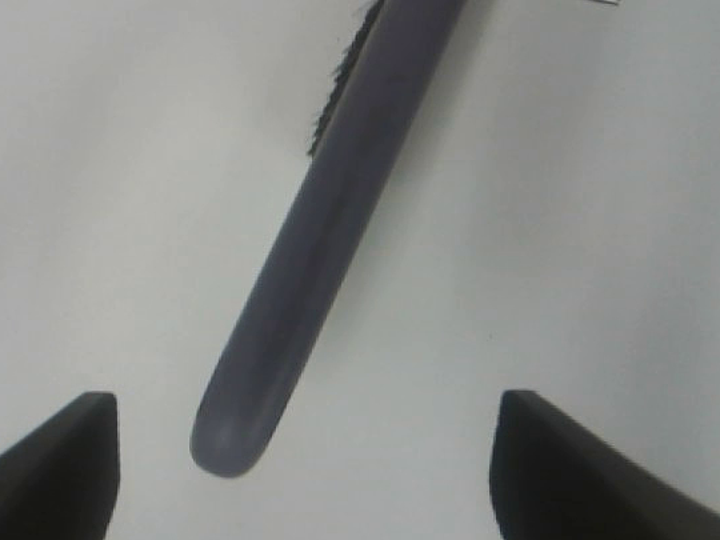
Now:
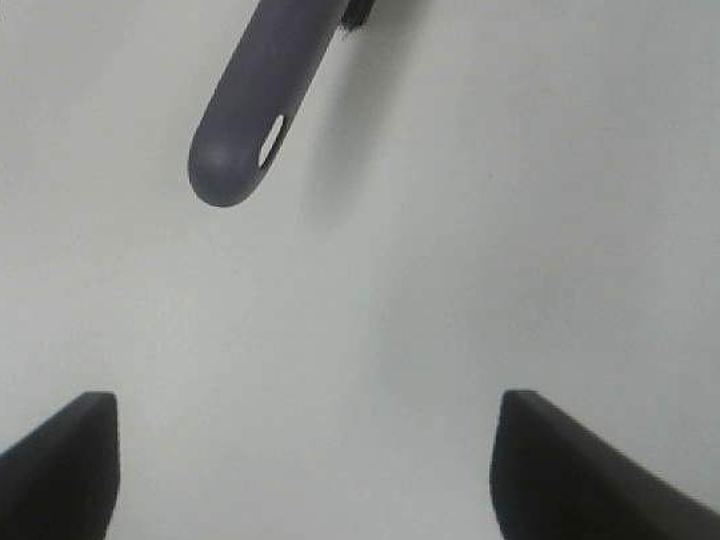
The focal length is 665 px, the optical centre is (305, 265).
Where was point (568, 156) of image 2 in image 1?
[570, 325]
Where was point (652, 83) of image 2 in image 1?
[656, 252]
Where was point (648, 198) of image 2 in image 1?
[648, 369]
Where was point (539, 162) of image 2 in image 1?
[541, 330]
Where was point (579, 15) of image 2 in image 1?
[586, 179]
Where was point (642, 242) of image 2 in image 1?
[639, 413]
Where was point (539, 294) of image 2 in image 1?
hidden
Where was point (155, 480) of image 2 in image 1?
out of view
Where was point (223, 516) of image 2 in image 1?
out of view
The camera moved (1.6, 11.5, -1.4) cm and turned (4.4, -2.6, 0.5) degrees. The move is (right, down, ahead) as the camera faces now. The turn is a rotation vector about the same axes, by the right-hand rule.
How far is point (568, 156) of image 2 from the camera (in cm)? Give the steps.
Match in image 1: (570, 325)
Lens distortion: small
Without the rotation = (570, 325) rotated by (-4.4, 2.6, -0.5) degrees = (609, 376)
Parallax in y = 376 - 156 = 220 px
Pixels from centre = 376 - 265 = 111 px
Depth = (focal length · move down - pixels from centre · move ahead) / parallax = (665 · 11.5 - 111 · (-1.4)) / 220 = (7647.5 - (-155.4)) / 220 = 7802.9 / 220 = 35.5 cm
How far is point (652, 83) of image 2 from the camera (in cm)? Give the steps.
Match in image 1: (656, 252)
Lens distortion: small
Without the rotation = (656, 252) rotated by (-4.4, 2.6, -0.5) degrees = (696, 300)
Parallax in y = 300 - 83 = 217 px
Pixels from centre = 300 - 265 = 35 px
Depth = (focal length · move down - pixels from centre · move ahead) / parallax = (665 · 11.5 - 35 · (-1.4)) / 217 = (7647.5 - (-49)) / 217 = 7696.5 / 217 = 35.5 cm
